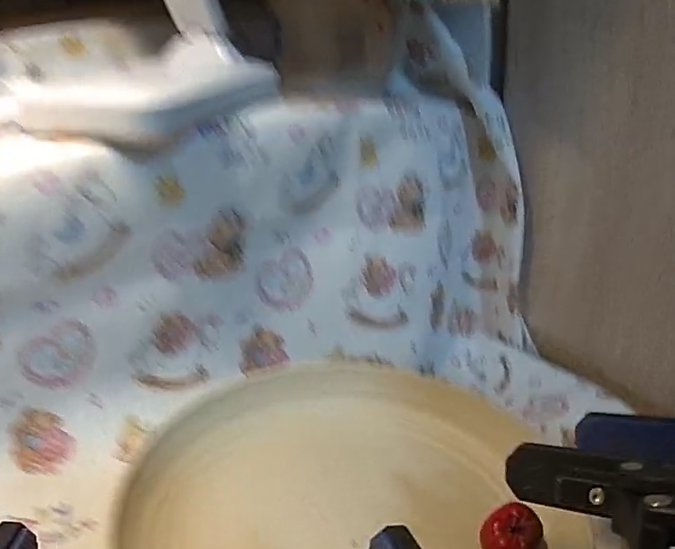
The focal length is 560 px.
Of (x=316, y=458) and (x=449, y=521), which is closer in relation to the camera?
(x=449, y=521)

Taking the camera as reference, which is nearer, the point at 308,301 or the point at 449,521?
the point at 449,521

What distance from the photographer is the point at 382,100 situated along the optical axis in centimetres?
34.3

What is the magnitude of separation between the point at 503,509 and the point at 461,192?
245mm

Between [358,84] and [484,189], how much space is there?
13.2 centimetres

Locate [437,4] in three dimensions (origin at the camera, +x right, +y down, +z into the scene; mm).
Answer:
(86, -206, 386)

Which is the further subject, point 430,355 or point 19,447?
point 430,355

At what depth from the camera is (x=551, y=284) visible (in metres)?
0.401

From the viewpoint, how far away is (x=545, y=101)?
0.368 meters

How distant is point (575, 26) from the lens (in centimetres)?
33.1

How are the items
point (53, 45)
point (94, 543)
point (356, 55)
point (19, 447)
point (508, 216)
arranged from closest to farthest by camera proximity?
1. point (94, 543)
2. point (19, 447)
3. point (53, 45)
4. point (356, 55)
5. point (508, 216)

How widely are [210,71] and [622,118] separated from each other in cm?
26.0

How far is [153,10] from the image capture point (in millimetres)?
322

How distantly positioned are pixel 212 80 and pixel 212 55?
0.157 feet

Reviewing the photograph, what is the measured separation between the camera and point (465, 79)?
0.369 m

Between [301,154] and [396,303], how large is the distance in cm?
11.0

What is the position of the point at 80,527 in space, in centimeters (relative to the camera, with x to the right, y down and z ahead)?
(-10.8, 10.7, 20.0)

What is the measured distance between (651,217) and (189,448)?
0.320 metres

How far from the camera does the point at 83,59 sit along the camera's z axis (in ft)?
0.963

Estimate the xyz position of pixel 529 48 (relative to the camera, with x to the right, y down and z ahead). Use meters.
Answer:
(0.145, -0.165, 0.364)

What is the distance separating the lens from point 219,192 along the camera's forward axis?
262 millimetres

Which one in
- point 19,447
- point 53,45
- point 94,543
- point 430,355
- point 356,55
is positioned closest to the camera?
point 94,543

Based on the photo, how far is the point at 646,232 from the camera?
1.102 feet
